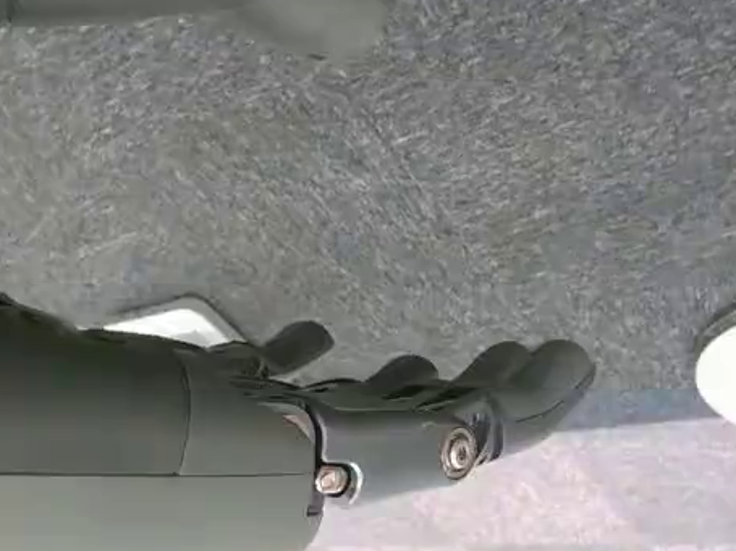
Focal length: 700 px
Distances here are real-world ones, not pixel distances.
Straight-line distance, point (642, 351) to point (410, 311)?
~13.1 in
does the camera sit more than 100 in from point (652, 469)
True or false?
False
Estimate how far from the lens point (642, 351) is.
~37.8 in
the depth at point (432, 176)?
~32.8 in
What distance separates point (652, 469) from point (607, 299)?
~16.5 in
